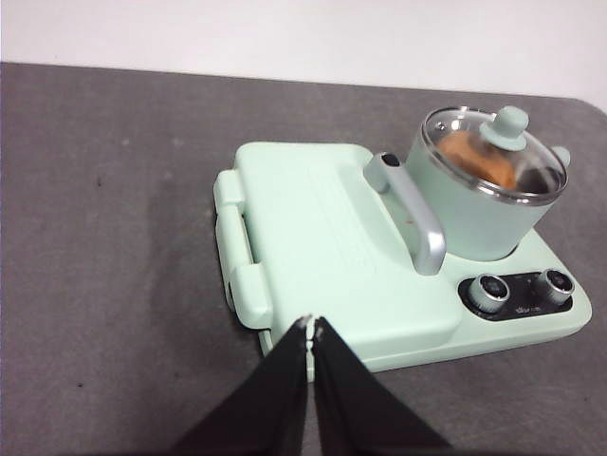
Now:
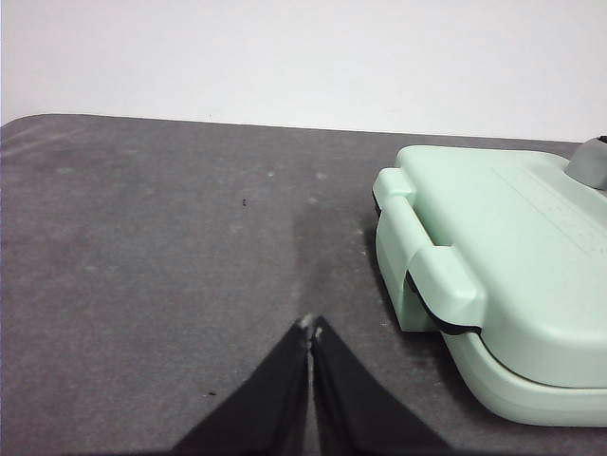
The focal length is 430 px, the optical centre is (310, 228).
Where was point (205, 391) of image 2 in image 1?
[74, 384]
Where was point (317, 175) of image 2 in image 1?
[173, 141]
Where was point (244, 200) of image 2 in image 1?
[99, 180]
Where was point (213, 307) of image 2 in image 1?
[76, 306]
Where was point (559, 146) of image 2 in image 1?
[399, 94]
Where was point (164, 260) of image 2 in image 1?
[24, 261]
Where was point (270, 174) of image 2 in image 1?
[125, 142]
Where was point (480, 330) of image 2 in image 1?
[270, 329]
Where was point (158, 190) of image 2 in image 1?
[8, 172]
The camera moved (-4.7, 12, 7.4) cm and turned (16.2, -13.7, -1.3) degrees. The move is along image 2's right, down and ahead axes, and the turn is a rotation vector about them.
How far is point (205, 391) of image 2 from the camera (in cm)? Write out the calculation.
Same point in image 1: (74, 384)
Lens distortion: small
With the camera's turn undone = (74, 384) rotated by (-16.2, 13.7, 1.3) degrees = (166, 511)
Parallax in y = 511 - 391 = 120 px
Pixels from centre = 511 - 228 = 283 px
Depth = (focal length * move down - pixels from centre * move ahead) / parallax = (430 * 12 - 283 * 7.4) / 120 = (5160 - 2094.2) / 120 = 3065.8 / 120 = 25.5 cm
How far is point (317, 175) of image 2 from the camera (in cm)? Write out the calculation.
Same point in image 1: (173, 141)
Lens distortion: small
With the camera's turn undone = (173, 141) rotated by (-16.2, 13.7, 1.3) degrees = (283, 264)
Parallax in y = 264 - 175 = 89 px
Pixels from centre = 264 - 228 = 36 px
Depth = (focal length * move down - pixels from centre * move ahead) / parallax = (430 * 12 - 36 * 7.4) / 89 = (5160 - 266.4) / 89 = 4893.6 / 89 = 55.0 cm
